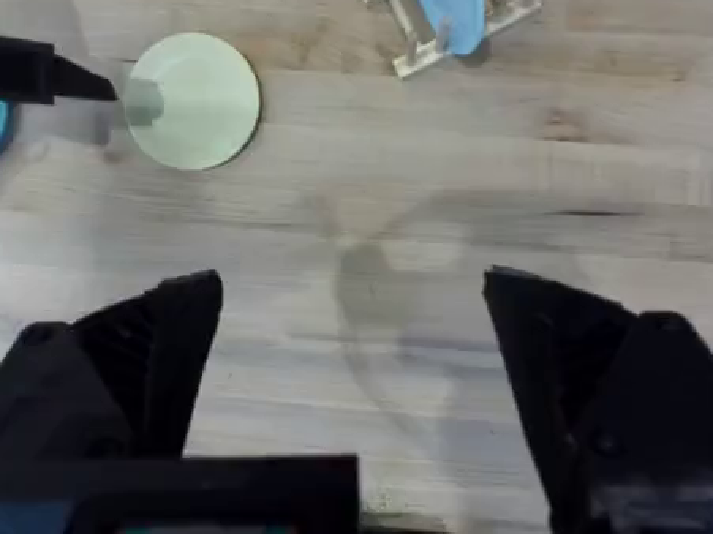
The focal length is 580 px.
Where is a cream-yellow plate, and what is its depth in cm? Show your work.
Position in the image: (192, 94)
Endpoints: (124, 101), (260, 101)
Span in the image = 260 - 124 = 136 px
Actual span ≈ 11.8 cm
Depth = focal length · actual span / span in the image = 580 · 11.8 / 136 = 50.3 cm
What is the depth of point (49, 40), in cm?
49.9
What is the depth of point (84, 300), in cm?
50.1
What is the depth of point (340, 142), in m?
0.487
